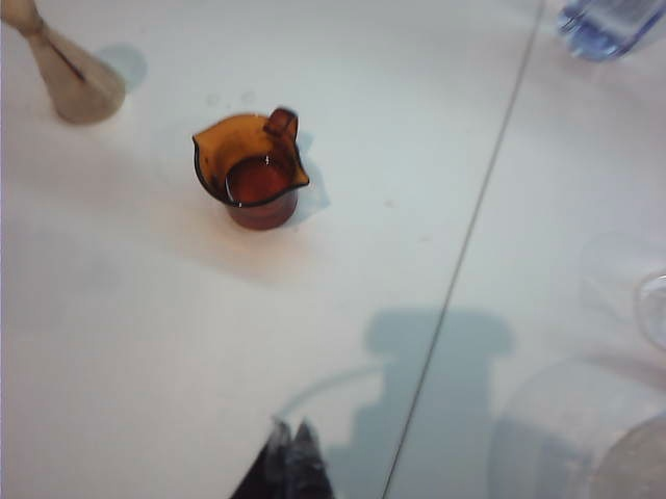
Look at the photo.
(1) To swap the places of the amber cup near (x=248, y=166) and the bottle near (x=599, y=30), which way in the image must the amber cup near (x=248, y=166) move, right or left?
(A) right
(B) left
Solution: (A)
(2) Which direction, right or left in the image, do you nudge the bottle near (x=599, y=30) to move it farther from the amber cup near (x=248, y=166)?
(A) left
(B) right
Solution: (B)
